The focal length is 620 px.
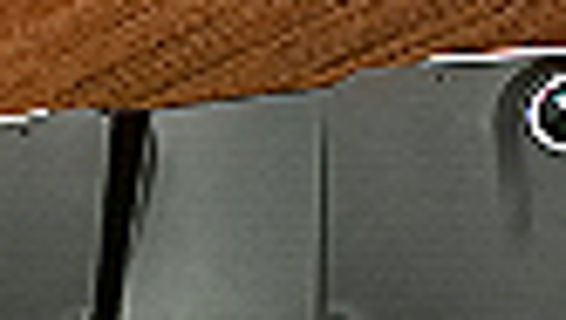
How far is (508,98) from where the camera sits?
1.382 ft

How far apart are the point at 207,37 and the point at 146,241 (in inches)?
14.71

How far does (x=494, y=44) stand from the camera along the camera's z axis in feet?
2.264

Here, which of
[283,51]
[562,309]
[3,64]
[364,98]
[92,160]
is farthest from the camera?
[3,64]

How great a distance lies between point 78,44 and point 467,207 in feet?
2.125

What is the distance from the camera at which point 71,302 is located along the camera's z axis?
0.492m

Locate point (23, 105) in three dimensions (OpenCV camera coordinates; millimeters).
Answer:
(-360, -74, 890)

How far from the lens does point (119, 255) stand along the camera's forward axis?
0.511 meters

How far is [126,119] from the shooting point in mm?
550

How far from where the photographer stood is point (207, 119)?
544mm

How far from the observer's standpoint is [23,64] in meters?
0.904

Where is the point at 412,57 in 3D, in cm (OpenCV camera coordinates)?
(15.0, -11.8, 72.0)

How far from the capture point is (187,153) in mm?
536

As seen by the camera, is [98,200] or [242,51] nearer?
[98,200]

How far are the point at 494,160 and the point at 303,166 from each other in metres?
0.148

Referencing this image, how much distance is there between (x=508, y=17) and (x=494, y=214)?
369 millimetres

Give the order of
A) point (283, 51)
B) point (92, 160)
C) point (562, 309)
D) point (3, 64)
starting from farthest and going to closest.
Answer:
point (3, 64), point (283, 51), point (92, 160), point (562, 309)

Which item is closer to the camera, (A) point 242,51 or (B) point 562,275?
(B) point 562,275

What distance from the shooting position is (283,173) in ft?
1.628

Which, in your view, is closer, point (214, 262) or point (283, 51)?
point (214, 262)

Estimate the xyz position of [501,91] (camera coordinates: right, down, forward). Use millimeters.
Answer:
(151, -47, 424)

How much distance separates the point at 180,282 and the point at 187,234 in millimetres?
40

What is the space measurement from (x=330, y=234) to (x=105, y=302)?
0.645ft
